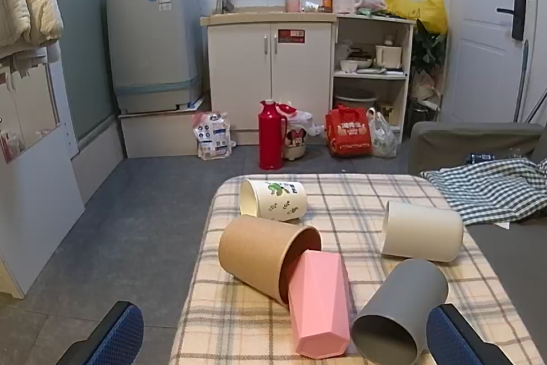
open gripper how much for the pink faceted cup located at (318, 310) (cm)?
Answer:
Roughly 5.9 cm.
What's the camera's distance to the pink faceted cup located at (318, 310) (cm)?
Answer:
30.3 cm, roughly.
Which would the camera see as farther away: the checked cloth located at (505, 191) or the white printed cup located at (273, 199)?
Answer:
The checked cloth is the more distant one.
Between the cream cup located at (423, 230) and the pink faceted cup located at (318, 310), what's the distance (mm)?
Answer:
My estimate is 183 mm.
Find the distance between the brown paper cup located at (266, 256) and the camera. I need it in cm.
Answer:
About 33.4 cm from the camera.
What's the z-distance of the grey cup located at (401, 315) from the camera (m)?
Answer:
That's 0.278 m.
